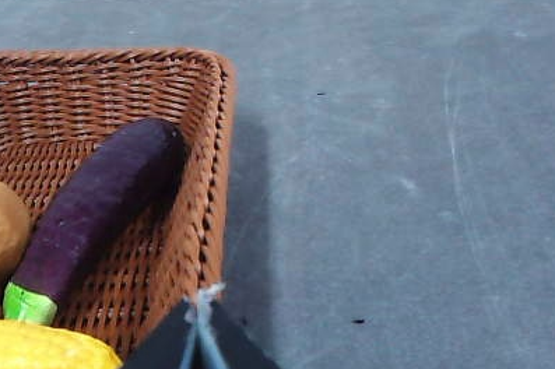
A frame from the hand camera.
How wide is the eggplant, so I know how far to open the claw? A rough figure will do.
4 centimetres
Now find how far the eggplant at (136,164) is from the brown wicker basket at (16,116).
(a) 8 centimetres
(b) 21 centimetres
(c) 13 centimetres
c
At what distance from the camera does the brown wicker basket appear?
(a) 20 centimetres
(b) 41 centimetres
b
